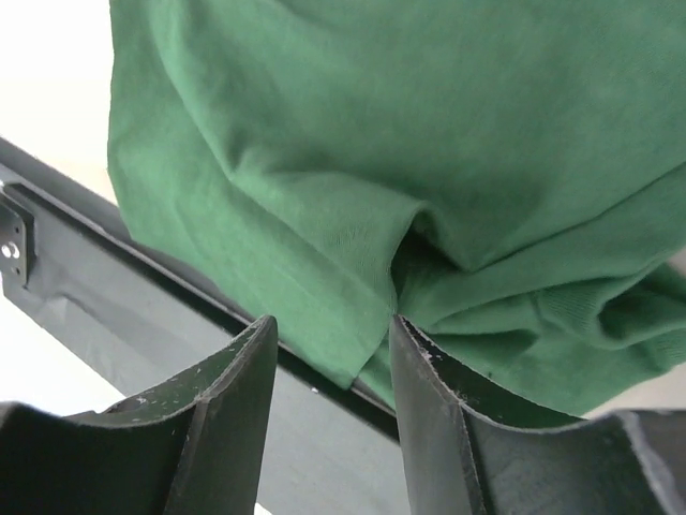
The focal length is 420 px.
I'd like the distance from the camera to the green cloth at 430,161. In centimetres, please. 18
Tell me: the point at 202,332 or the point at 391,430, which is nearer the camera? point at 391,430
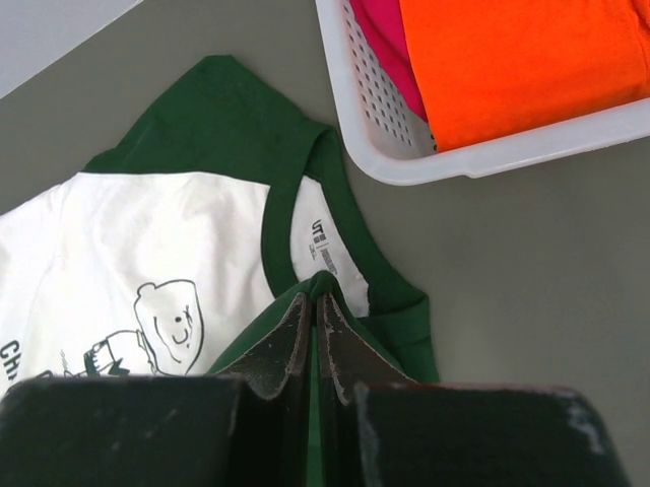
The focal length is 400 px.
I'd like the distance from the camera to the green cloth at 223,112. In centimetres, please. 37
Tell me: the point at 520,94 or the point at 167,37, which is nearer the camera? point at 520,94
